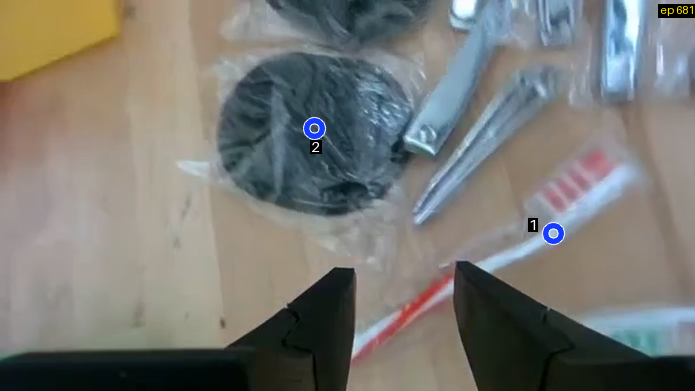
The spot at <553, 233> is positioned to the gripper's right.
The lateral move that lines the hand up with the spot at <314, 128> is 3.6 centimeters to the left.
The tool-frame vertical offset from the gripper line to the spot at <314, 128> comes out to 3.1 centimeters up.
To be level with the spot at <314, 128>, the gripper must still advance 8.5 centimeters.
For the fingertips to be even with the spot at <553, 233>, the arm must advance 3.7 centimeters.
